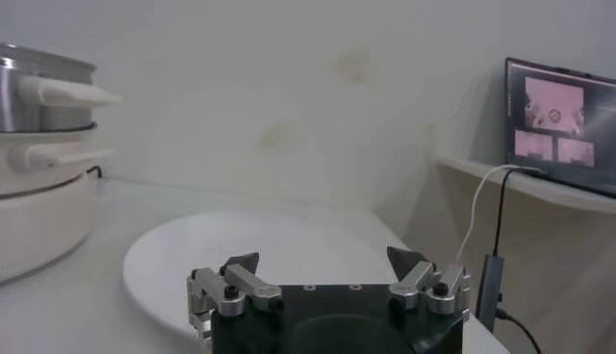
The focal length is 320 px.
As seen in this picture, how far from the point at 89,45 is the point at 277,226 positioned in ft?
1.772

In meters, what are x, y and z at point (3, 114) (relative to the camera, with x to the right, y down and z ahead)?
(-0.265, -0.059, 0.271)

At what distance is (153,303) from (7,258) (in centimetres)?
15.7

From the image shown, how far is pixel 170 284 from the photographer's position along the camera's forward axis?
1.088ft

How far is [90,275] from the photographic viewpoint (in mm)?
346

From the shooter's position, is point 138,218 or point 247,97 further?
point 247,97

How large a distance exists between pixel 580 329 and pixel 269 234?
1.001m

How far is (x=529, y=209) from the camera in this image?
2.601ft

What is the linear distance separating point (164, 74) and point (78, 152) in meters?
0.393

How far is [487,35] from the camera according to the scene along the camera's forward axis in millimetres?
743

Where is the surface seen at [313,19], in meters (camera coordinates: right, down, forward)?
(0.006, -0.347, 0.672)

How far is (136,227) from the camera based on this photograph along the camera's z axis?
477mm

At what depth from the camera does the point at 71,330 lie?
10.52 inches

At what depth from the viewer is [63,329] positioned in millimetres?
267

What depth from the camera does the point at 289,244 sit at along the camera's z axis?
19.31 inches

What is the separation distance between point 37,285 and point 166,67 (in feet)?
1.571

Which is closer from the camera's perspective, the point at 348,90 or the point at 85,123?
the point at 85,123

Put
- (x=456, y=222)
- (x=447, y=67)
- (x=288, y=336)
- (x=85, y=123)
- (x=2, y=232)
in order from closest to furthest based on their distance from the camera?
(x=288, y=336)
(x=2, y=232)
(x=85, y=123)
(x=447, y=67)
(x=456, y=222)

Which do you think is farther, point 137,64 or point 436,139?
point 436,139

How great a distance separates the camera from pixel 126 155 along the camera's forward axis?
675 millimetres

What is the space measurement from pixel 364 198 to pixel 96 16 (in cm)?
69.2

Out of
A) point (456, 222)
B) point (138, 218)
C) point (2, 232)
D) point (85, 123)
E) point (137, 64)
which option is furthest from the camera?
point (456, 222)

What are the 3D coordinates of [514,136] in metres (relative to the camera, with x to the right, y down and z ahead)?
(0.462, -0.106, 0.712)
